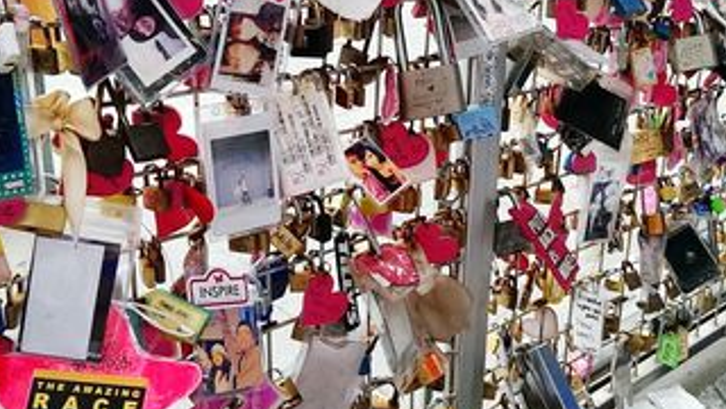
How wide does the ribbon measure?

It's about 4.0 cm across.

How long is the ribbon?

Approximately 8.2 cm.

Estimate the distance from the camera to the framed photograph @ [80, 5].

It's about 65.1 cm away.

